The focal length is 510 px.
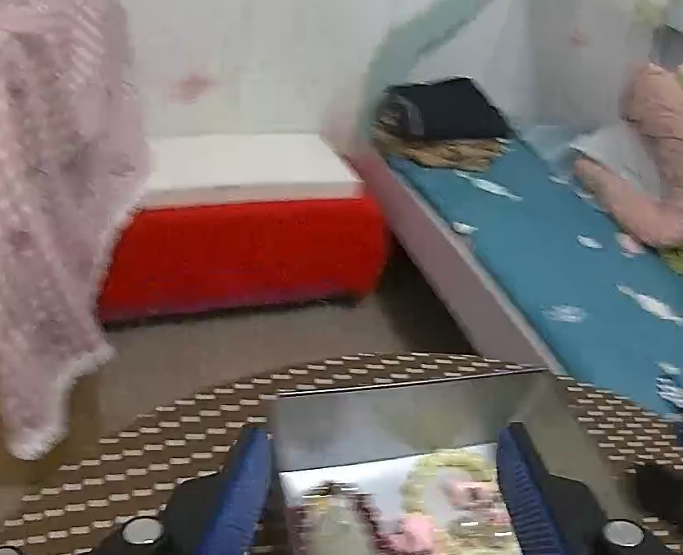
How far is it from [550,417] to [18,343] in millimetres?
609

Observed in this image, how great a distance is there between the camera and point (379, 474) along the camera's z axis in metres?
0.252

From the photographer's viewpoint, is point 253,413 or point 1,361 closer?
point 253,413

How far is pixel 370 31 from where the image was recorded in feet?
4.325

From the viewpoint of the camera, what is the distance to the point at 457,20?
1338 millimetres

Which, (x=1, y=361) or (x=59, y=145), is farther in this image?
(x=59, y=145)

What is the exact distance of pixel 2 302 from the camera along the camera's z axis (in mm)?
515

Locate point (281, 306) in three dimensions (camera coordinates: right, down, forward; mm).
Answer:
(-168, 79, 1419)

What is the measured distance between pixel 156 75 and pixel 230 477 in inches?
51.63

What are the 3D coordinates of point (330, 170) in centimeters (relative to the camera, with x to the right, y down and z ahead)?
(-2.9, -27.3, 127.6)

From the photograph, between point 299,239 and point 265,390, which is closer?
point 265,390

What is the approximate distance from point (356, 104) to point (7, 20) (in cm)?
108.8

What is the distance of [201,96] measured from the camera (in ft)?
4.189

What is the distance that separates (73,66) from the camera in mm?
731

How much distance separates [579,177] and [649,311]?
589mm

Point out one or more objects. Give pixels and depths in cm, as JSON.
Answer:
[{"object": "bed", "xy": [590, 284], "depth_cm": 100.6}, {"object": "metal tin", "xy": [385, 415], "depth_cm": 22.9}]

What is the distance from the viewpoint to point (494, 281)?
98.2 centimetres

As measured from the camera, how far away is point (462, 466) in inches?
10.30
